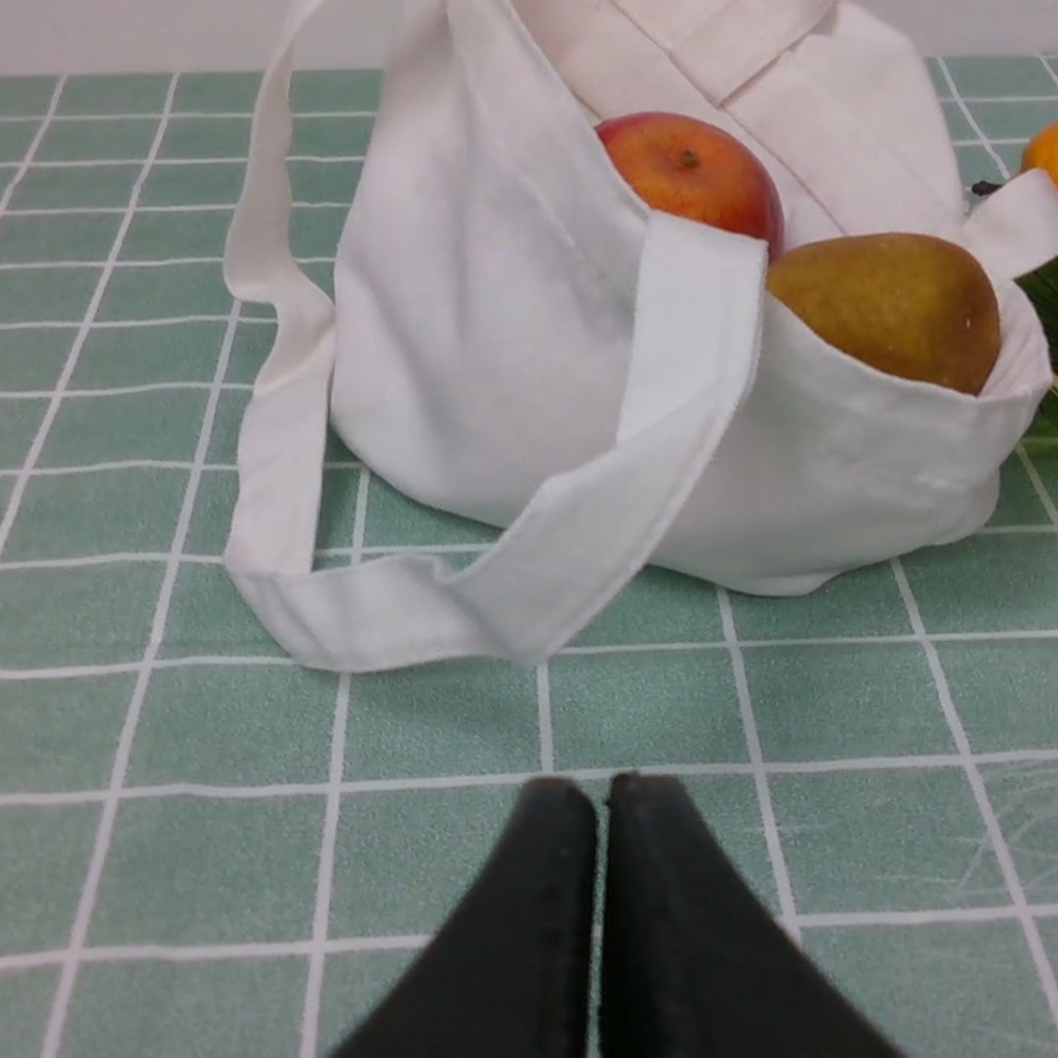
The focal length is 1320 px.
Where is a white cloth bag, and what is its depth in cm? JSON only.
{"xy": [551, 357], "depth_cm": 31.0}
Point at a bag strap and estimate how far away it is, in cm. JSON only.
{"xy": [396, 612], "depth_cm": 28.1}
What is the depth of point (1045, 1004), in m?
0.256
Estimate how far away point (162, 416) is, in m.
0.392
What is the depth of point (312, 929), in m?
0.267
